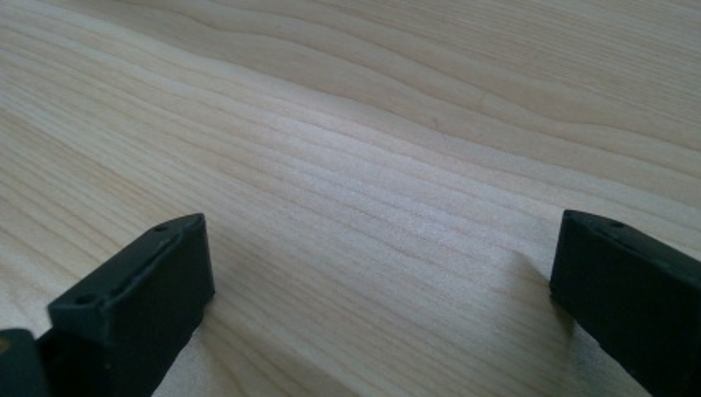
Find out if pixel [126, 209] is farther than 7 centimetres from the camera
yes
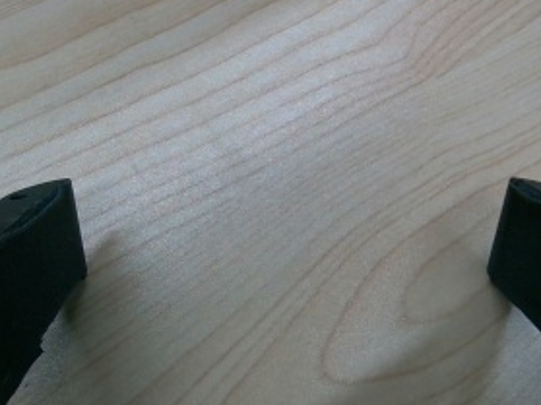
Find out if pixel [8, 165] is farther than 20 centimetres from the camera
no
